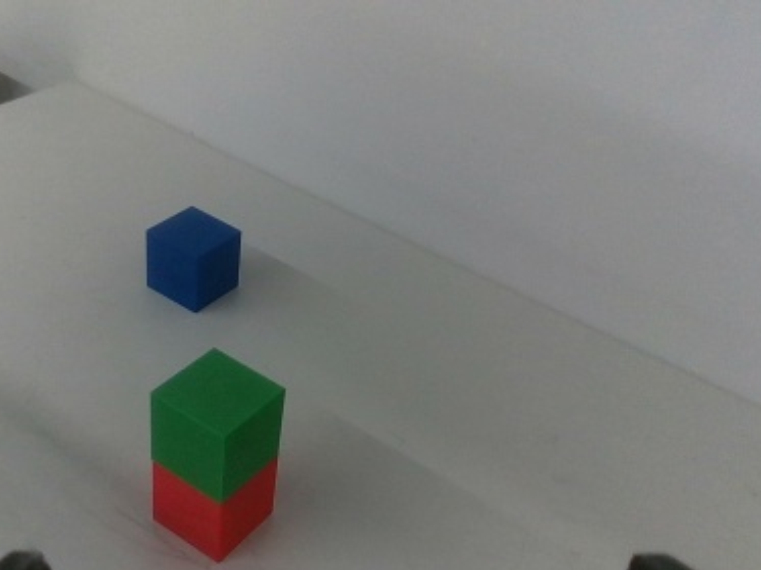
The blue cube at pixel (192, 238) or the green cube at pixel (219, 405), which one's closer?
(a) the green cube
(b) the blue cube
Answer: a
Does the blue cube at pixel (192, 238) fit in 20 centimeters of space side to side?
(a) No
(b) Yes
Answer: b
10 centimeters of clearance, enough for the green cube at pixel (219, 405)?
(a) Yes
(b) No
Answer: a
